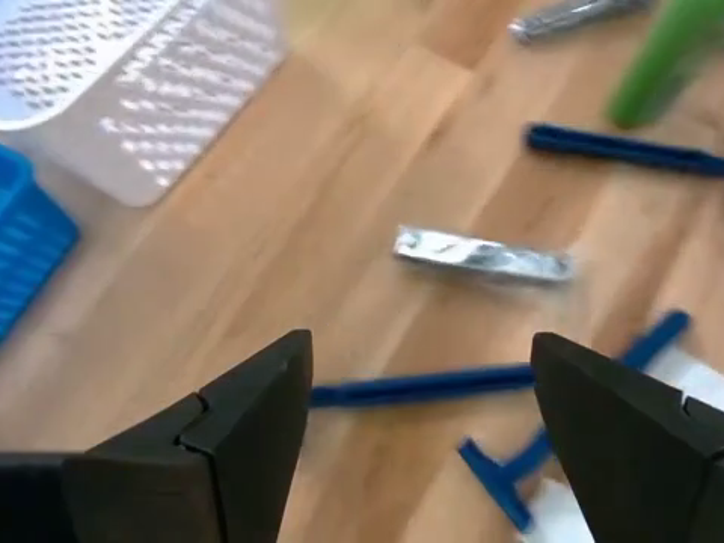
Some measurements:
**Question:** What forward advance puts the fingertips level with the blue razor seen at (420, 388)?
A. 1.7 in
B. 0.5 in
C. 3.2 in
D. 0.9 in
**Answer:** C

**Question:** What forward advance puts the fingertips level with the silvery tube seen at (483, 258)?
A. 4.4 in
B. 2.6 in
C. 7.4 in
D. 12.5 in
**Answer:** A

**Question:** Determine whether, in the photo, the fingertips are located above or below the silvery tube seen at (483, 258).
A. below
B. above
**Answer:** A

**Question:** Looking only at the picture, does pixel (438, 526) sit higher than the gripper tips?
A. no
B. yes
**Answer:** A

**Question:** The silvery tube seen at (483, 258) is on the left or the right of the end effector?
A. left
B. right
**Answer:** B

